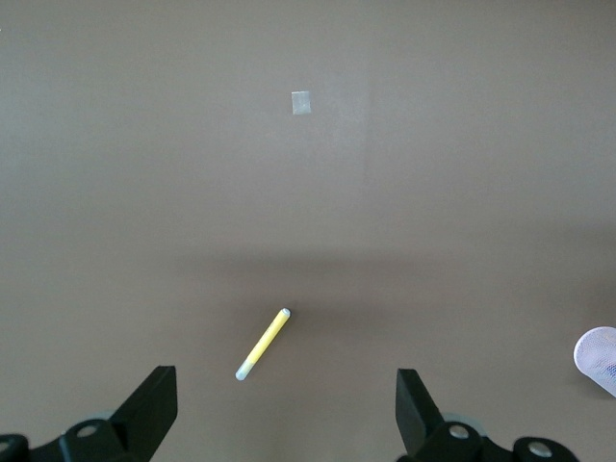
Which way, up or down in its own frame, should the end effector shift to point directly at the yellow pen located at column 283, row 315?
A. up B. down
B.
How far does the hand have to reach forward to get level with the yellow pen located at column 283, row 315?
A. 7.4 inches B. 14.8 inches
B.
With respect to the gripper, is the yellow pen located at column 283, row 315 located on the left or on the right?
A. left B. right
A.
